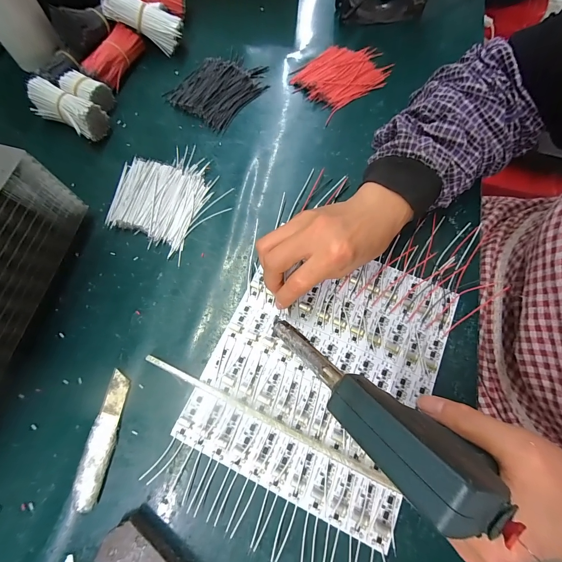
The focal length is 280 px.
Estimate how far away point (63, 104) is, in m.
0.322
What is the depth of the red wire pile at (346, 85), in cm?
37.9
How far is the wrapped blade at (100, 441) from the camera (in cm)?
24.3
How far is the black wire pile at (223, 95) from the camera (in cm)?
37.5
